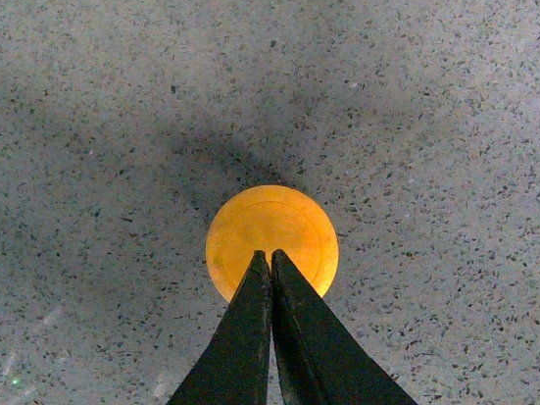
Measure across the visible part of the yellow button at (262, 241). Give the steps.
Real span ≈ 3.8 cm
Edges: (205, 245), (337, 238)
Apparent span = √((337 - 205)² + (245 - 238)²) = 132 px
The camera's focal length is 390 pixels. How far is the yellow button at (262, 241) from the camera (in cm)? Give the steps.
Distance from the camera = focal length × real span / apparent span = 390 × 3.8 / 132 = 11.2 cm
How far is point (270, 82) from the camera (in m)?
0.195
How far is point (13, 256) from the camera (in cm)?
19.6
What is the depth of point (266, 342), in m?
0.068
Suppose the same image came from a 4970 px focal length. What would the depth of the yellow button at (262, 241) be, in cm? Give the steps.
Distance from the camera = focal length × real span / apparent span = 4970 × 3.8 / 132 = 143.1 cm
